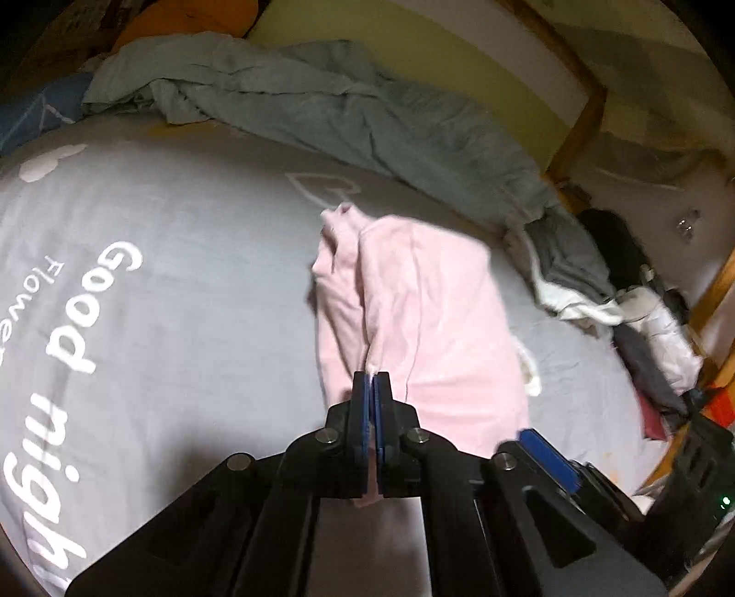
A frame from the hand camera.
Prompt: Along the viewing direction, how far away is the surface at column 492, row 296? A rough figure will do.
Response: 207 mm

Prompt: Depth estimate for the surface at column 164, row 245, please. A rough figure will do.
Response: 158 mm

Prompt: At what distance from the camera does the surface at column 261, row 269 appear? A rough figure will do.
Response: 184 mm

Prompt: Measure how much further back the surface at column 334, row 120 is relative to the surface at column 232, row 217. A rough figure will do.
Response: 248 mm

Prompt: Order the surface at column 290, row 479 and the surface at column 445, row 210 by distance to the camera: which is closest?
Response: the surface at column 290, row 479

